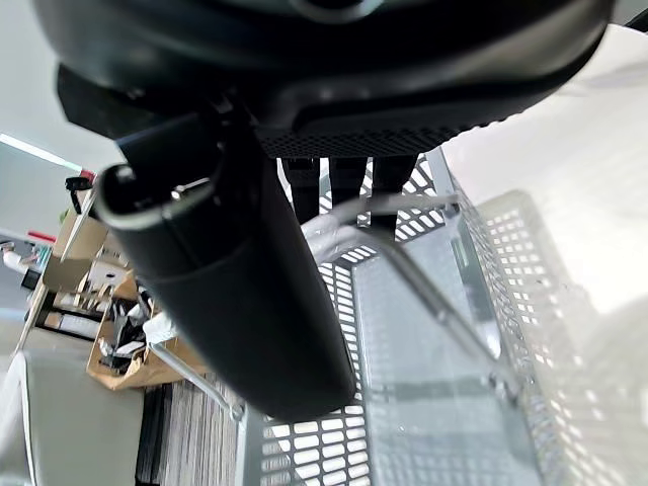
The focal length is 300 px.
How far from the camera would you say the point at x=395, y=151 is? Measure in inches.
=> around 3.3 in
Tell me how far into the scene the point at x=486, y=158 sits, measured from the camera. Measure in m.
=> around 0.421 m
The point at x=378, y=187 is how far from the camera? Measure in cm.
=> around 13.3 cm
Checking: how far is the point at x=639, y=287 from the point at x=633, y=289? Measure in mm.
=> around 5 mm
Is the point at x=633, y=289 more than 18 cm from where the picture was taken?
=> yes
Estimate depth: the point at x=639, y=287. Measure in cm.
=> around 26.6 cm
